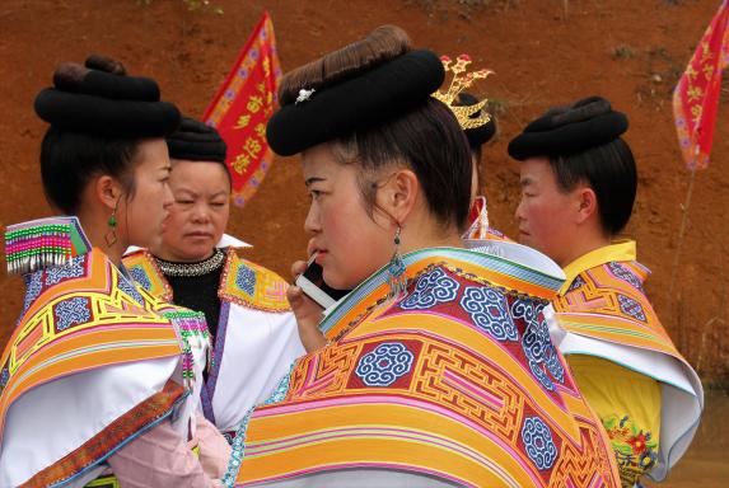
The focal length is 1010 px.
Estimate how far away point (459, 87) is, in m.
2.396
